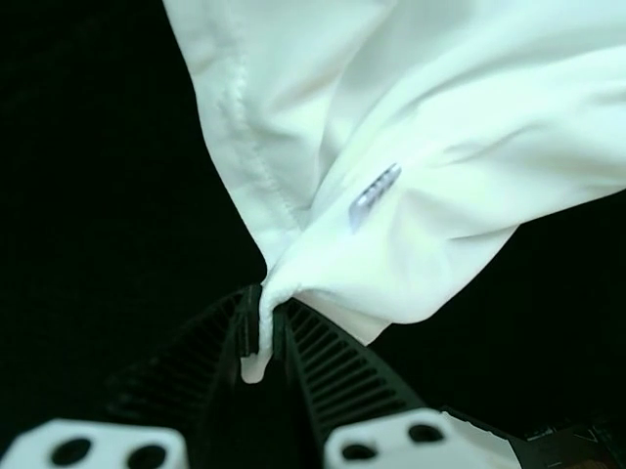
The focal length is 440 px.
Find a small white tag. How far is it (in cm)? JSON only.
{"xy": [368, 197], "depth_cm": 13.8}
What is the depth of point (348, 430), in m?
0.077
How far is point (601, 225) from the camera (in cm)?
17.1
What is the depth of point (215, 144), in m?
0.145
